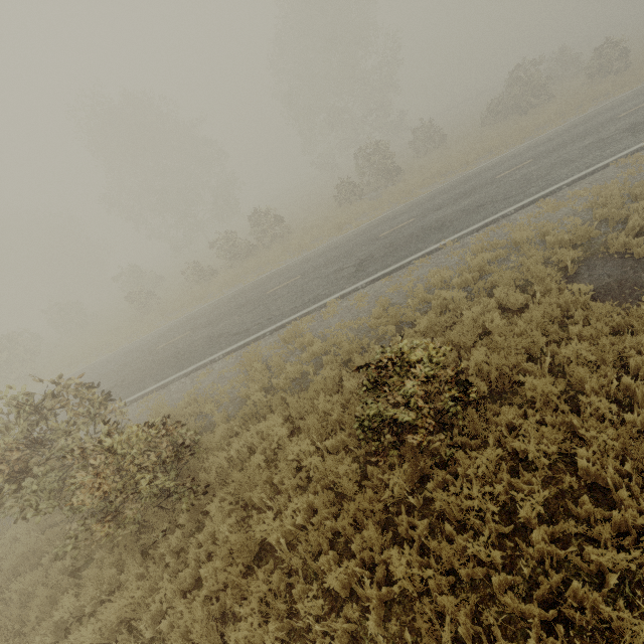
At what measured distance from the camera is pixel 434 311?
761cm

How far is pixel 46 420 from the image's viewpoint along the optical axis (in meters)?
6.95

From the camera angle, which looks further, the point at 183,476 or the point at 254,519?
the point at 183,476

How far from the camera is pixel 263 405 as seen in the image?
27.8ft

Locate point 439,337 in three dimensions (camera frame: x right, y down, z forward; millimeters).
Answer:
(2804, 373, 7703)

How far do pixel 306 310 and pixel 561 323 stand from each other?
7.57 metres

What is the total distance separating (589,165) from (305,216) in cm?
1970

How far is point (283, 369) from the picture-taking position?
30.4ft

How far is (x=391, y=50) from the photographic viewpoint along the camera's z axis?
108 ft

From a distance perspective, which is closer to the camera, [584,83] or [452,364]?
[452,364]

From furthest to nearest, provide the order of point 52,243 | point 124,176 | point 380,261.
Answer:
point 52,243 > point 124,176 > point 380,261

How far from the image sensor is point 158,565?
5.76 metres

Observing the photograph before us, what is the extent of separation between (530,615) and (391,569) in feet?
4.77

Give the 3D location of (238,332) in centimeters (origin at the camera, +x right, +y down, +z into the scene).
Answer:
(-327, 42, 1268)

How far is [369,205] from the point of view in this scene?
21.8 m

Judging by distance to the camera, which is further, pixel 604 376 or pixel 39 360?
pixel 39 360

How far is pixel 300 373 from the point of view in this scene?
351 inches

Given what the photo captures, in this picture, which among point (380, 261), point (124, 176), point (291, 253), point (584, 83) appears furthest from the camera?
point (124, 176)

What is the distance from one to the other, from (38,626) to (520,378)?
9.59 meters
